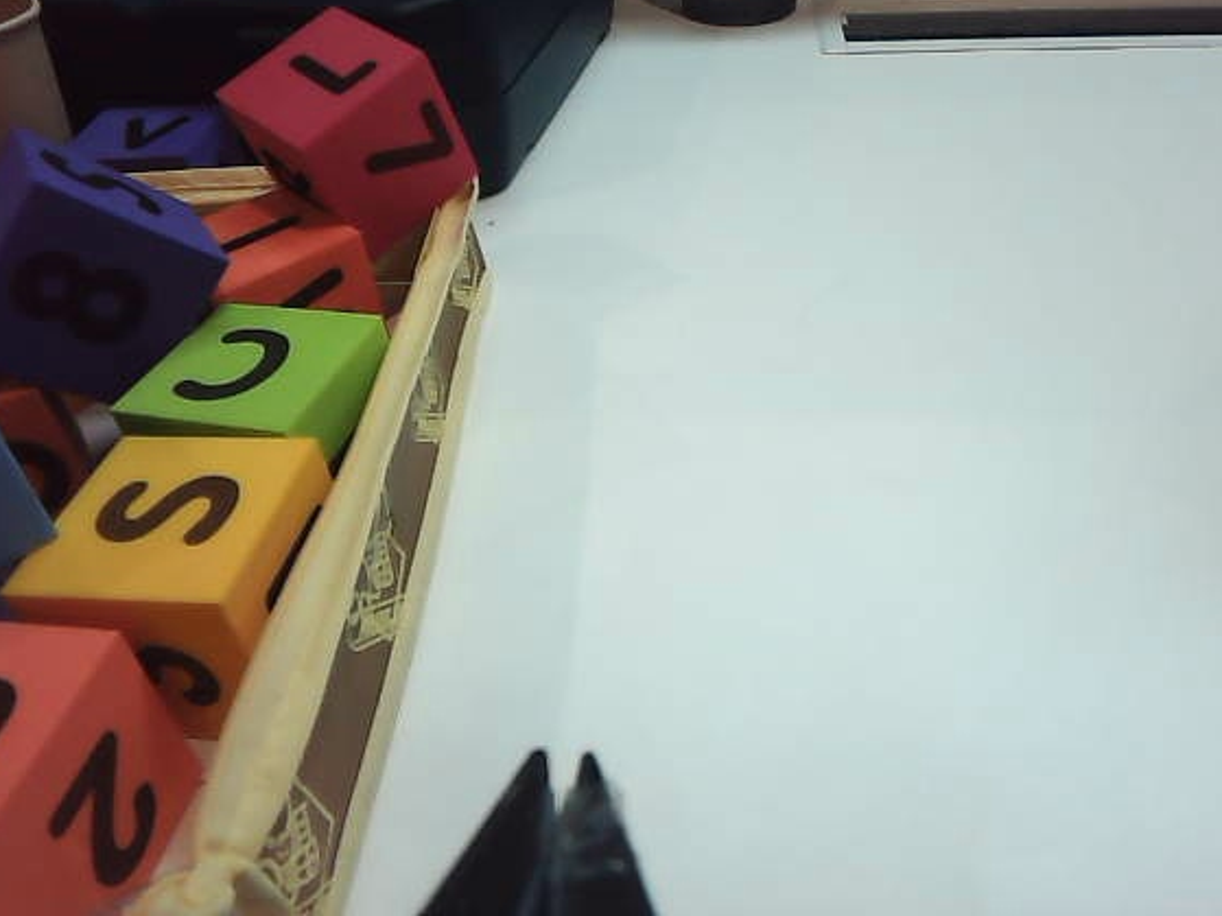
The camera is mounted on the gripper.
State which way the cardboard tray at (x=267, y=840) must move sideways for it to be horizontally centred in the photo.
right
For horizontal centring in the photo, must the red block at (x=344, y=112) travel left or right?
right
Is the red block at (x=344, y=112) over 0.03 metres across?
yes
